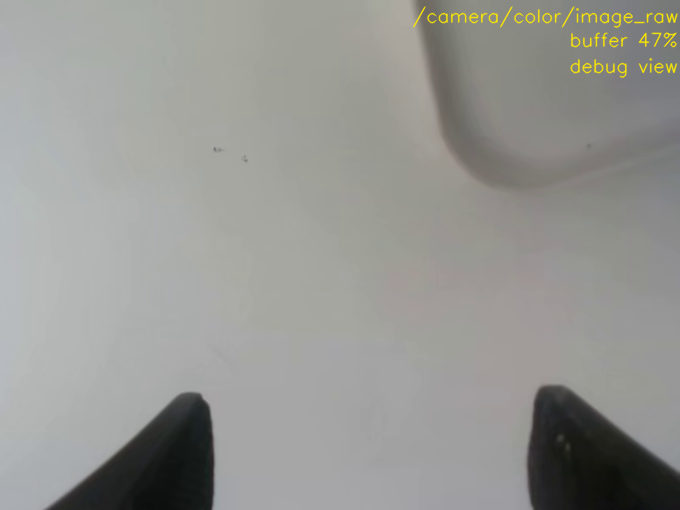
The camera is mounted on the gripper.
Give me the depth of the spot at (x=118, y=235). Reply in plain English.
Roughly 19.8 centimetres.
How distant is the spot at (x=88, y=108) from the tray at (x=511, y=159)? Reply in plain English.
Roughly 15.0 centimetres in a straight line.
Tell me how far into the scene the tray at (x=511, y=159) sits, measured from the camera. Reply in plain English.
Maybe 18.8 centimetres.
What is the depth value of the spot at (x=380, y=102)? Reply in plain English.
Looks like 18.2 centimetres.
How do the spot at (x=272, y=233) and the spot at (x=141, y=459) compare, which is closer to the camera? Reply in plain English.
The spot at (x=141, y=459) is in front.
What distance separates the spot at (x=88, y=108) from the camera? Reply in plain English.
Close to 18.4 centimetres.
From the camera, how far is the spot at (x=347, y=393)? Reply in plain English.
Estimated at 22.0 centimetres.
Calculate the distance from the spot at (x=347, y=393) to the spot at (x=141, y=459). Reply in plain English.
I get 14.0 centimetres.
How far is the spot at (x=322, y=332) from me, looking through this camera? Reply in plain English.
21.1 centimetres or so.
